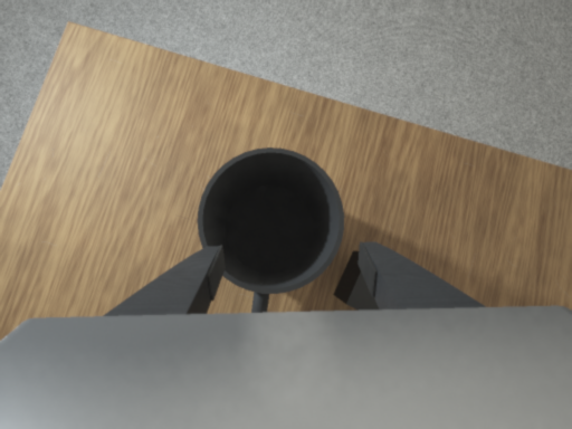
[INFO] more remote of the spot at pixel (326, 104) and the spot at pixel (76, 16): The spot at pixel (76, 16)
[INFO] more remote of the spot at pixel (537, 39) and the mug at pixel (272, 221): The spot at pixel (537, 39)
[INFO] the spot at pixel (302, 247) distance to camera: 0.266 m
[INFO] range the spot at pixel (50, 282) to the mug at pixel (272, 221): 0.198 m
